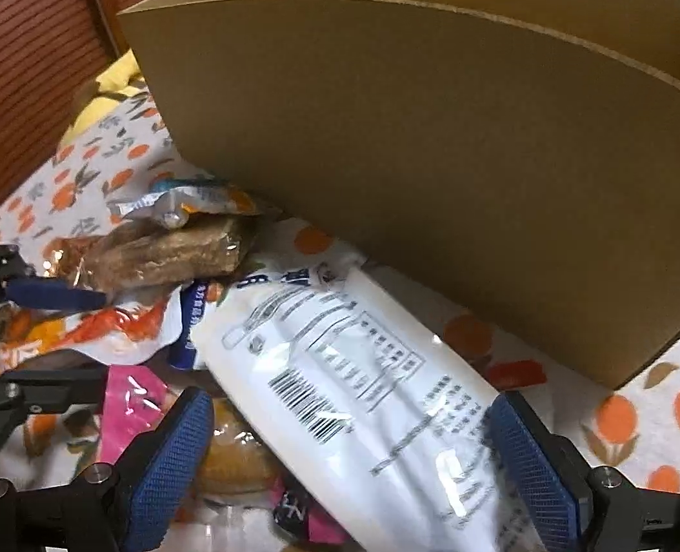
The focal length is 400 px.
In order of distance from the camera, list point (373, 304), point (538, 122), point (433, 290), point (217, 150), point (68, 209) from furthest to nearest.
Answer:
point (68, 209)
point (217, 150)
point (433, 290)
point (373, 304)
point (538, 122)

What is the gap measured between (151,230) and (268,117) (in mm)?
82

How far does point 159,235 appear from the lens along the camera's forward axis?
0.178 meters

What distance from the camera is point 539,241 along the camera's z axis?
10.9cm

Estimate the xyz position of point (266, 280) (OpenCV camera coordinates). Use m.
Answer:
(-0.031, 0.002, 0.165)

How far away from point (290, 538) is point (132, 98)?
0.447 metres

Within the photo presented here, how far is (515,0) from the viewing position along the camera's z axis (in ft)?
0.745

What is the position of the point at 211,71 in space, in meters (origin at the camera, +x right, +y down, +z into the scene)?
(-0.058, -0.093, 0.156)

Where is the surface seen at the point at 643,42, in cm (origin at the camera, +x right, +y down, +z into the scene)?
(21.0, -16.6, 18.0)

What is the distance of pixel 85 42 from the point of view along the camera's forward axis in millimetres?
606

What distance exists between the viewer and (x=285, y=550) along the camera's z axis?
116mm

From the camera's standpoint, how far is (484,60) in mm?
78

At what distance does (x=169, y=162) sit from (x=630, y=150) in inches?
11.27

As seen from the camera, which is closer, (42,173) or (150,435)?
(150,435)

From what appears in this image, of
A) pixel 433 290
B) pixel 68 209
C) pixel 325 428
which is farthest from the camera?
pixel 68 209

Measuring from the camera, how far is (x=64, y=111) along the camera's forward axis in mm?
644

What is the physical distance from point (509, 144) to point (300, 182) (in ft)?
0.360

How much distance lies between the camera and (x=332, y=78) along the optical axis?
0.379ft

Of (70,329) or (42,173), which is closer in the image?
(70,329)

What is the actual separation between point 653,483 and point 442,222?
0.136 meters

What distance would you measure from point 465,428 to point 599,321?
59 millimetres

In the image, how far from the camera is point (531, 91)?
0.250ft

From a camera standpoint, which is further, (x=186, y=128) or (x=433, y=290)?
(x=186, y=128)
